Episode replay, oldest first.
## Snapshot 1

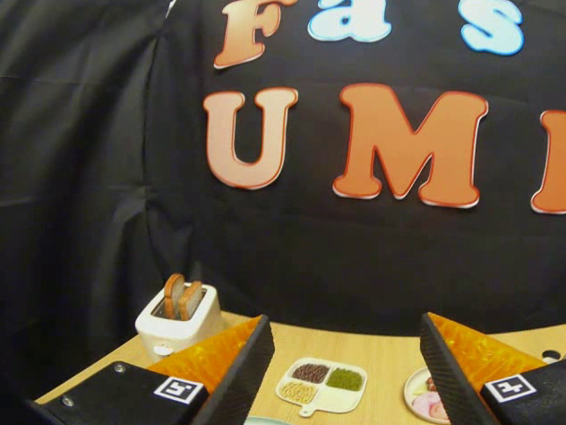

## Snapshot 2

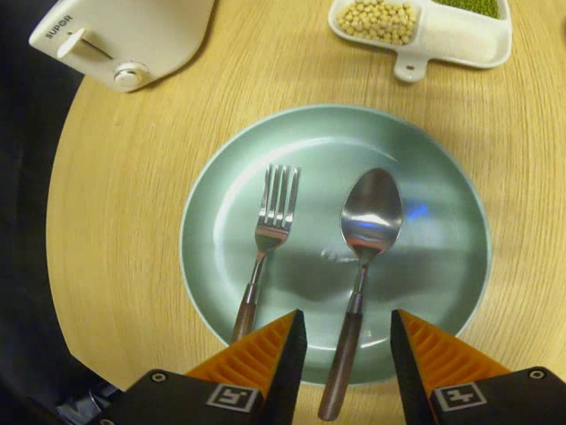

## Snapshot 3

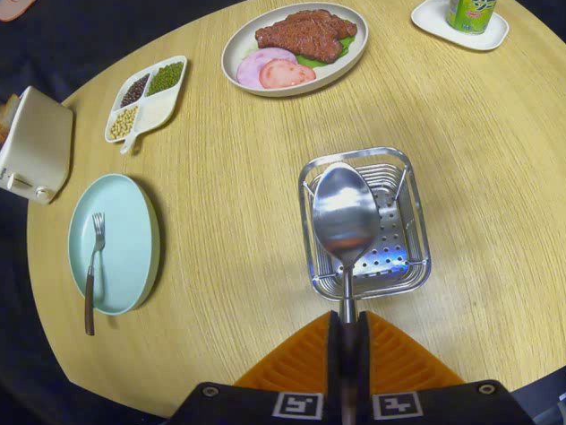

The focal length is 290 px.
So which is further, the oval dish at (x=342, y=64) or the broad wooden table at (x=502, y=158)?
The oval dish
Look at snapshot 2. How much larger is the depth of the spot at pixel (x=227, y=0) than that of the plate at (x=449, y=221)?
0.097 m
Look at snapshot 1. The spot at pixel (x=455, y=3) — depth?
0.485 m
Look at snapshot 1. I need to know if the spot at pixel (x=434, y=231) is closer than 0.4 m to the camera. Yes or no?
No
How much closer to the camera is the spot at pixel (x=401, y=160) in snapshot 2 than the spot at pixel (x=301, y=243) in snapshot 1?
0.642 m
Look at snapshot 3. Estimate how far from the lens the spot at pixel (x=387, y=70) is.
0.305 m
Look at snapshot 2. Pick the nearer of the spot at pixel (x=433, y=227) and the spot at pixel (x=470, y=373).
The spot at pixel (x=470, y=373)
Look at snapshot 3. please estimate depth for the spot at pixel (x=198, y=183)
0.354 m
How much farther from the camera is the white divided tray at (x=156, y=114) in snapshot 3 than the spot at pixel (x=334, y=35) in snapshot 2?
0.186 m
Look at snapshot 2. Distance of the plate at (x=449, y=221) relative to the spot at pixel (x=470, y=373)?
0.123 m
